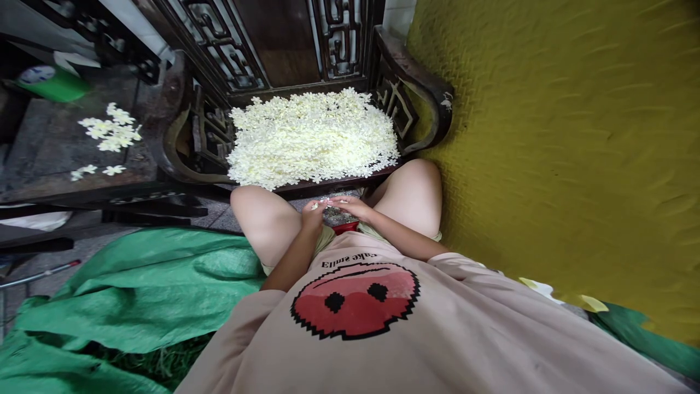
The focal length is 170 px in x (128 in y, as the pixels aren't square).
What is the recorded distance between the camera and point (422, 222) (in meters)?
0.424

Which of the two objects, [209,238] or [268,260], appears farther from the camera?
[209,238]

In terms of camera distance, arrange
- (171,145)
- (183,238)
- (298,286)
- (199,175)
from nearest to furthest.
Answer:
1. (298,286)
2. (171,145)
3. (199,175)
4. (183,238)

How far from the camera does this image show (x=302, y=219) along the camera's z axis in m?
0.419

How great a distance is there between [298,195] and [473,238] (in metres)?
0.726

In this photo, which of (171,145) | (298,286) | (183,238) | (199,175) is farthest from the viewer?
(183,238)

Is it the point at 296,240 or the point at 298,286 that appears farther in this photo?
the point at 296,240

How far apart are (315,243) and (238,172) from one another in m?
0.377

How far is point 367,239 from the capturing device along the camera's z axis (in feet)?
1.265

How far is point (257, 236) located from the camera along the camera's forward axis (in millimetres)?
394

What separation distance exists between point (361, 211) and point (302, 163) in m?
0.262

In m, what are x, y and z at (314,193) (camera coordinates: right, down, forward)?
(-0.156, -0.031, 0.877)

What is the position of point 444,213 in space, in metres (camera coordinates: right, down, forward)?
(0.289, 0.062, 0.501)

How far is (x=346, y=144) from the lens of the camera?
1.679 feet

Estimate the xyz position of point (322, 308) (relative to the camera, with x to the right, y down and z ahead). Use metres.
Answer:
(-0.026, 0.174, 0.205)

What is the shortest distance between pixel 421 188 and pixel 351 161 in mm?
241

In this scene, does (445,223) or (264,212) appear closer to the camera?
(264,212)

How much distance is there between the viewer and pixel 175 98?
0.404 metres

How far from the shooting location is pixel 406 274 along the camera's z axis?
9.58 inches

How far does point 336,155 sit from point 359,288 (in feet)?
1.482

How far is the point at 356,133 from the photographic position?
516 millimetres

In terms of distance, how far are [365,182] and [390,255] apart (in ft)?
1.818

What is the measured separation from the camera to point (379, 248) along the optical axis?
0.364 meters
